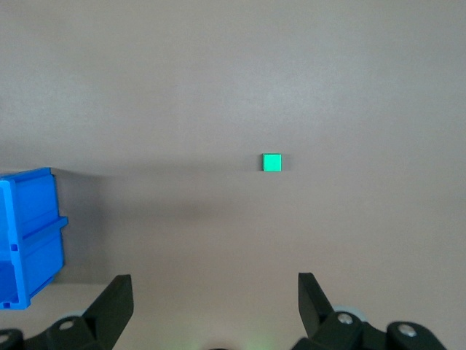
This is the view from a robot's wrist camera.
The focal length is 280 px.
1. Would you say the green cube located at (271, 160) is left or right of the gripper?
Right.
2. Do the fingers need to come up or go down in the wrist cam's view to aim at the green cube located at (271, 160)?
Up.
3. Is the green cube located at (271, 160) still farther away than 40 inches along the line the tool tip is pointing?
No.
